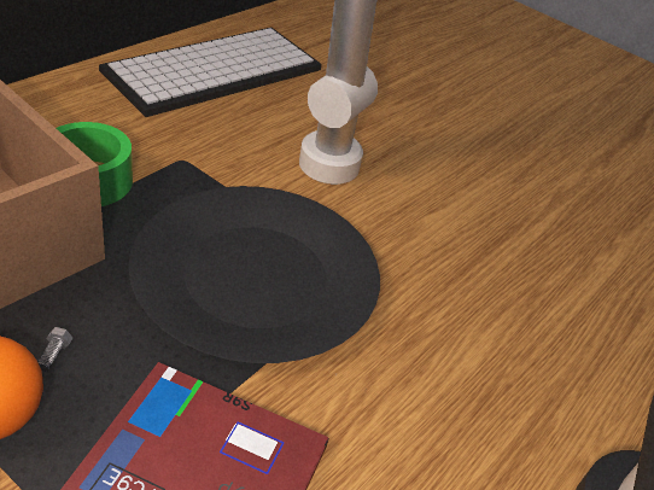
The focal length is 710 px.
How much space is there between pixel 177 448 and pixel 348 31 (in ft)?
1.527

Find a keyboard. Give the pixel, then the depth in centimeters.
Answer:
[208,70], 101.9 centimeters

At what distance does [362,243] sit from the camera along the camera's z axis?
790 mm

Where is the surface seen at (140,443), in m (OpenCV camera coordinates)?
(-0.151, 0.160, 0.573)

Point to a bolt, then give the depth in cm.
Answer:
[54,346], 63.0 cm

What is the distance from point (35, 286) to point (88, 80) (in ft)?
1.322

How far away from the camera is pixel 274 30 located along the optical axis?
1149 millimetres

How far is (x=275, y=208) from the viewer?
82.1cm

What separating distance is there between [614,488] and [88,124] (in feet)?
2.162

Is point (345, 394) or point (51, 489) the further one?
point (345, 394)

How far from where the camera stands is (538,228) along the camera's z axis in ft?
2.928

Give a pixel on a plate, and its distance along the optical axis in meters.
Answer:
[253,274], 0.749 meters

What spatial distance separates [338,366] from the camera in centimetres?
68.2

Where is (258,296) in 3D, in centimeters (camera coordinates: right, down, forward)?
(-7.0, 5.2, 72.7)

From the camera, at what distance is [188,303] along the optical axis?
0.702 metres

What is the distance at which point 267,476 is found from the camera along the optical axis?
56.9cm

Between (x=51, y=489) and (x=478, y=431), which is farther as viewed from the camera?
(x=478, y=431)

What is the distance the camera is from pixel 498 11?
1386 mm

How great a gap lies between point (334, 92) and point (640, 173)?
1.620 feet
